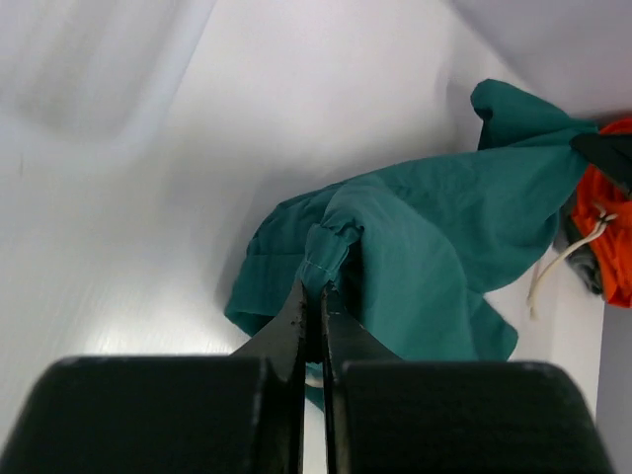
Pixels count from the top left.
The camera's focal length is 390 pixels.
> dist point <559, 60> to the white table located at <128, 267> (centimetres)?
~64.4 centimetres
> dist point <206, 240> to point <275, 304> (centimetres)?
~7.6 centimetres
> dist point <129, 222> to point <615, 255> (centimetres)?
~70.1 centimetres
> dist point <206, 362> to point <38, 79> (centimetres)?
~29.2 centimetres
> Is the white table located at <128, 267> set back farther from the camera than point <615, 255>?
No
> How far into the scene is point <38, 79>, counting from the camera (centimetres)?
~24.7 centimetres
